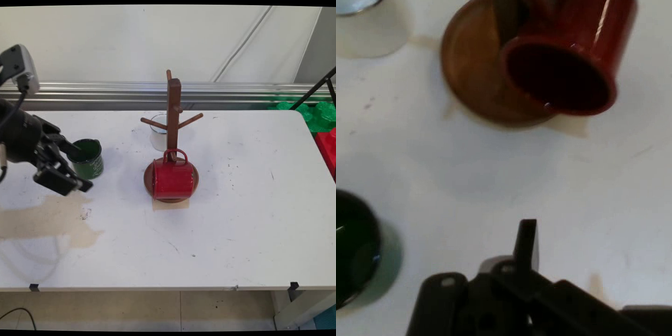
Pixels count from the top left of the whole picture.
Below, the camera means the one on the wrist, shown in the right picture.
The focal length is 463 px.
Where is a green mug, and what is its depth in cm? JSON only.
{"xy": [338, 248], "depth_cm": 41.1}
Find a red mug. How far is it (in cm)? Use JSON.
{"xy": [572, 45], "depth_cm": 33.4}
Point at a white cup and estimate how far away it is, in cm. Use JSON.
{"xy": [354, 6], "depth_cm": 40.3}
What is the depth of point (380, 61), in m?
0.474
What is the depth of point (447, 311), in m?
0.109
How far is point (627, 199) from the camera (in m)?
0.429
